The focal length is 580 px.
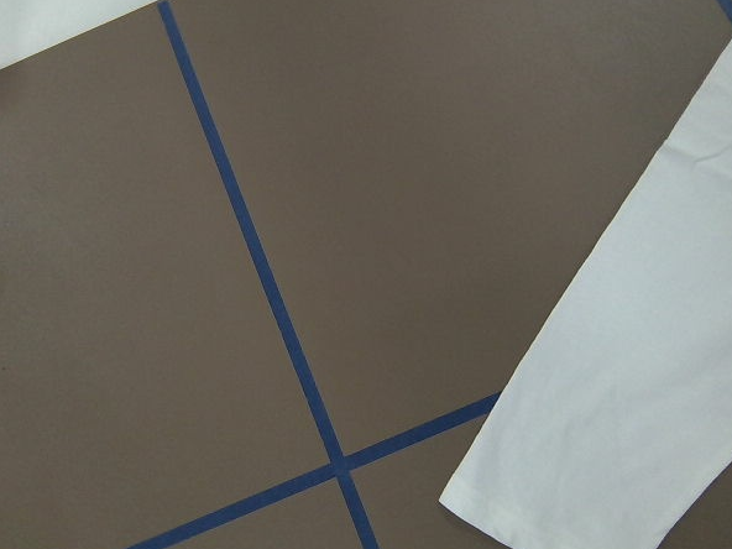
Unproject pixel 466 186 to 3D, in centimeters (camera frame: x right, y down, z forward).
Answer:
(7.4, -6.5, 42.3)

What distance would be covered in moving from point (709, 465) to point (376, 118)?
331mm

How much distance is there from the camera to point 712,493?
14.73 inches

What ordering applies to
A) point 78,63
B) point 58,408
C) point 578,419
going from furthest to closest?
point 78,63, point 58,408, point 578,419

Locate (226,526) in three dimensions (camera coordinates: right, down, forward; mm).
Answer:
(-95, 171, 390)

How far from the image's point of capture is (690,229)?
1.331 feet

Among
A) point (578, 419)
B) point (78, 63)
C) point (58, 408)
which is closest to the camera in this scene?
point (578, 419)

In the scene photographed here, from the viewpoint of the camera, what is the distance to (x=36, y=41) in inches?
22.89

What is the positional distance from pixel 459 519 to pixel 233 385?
0.586 feet

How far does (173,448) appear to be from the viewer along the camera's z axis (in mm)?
401

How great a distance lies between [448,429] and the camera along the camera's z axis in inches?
15.43

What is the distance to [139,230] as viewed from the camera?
1.422 ft

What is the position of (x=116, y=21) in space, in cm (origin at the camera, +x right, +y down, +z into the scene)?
(-20.5, -20.9, 46.9)

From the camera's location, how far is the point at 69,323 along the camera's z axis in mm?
424

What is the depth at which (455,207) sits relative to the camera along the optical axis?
42.1 cm

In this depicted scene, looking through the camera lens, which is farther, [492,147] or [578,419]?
[492,147]

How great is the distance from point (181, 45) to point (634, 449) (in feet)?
1.477

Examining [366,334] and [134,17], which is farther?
[134,17]

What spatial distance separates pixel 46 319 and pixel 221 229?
147 millimetres

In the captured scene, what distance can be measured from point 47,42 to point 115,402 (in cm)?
39.8

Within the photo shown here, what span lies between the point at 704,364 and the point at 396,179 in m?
0.245

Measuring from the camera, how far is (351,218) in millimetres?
424

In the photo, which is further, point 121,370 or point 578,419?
point 121,370
